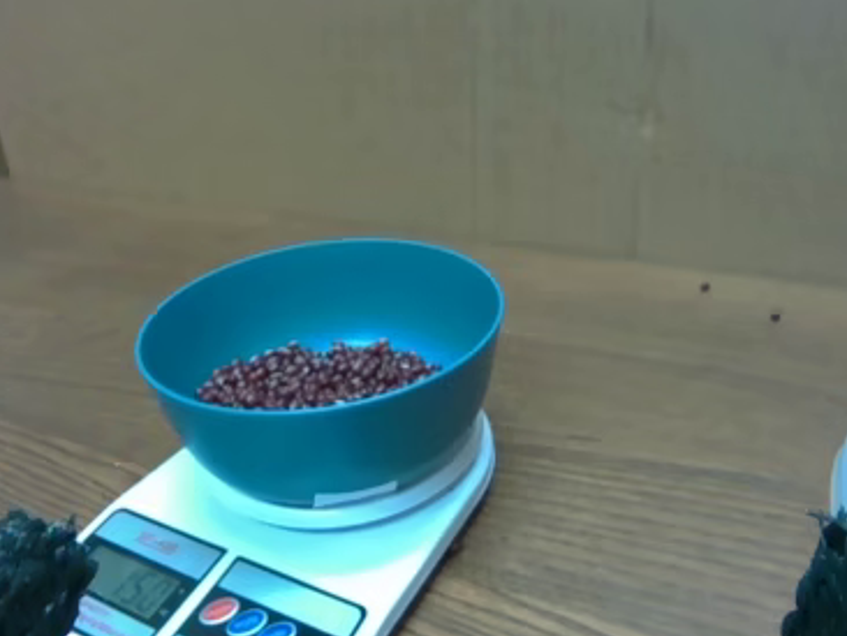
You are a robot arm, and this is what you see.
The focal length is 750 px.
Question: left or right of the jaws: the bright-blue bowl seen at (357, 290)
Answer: Left.

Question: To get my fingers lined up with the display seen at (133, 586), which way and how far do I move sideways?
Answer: Left by 135 mm.

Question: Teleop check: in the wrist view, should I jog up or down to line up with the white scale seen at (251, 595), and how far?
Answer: Down by 172 mm.

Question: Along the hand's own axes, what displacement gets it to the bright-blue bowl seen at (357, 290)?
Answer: Left by 53 mm, down by 111 mm, forward by 317 mm.

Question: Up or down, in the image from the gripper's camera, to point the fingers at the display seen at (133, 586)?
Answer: Down.

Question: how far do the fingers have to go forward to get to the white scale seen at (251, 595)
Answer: 153 mm.

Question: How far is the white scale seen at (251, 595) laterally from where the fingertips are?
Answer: Left by 81 mm.

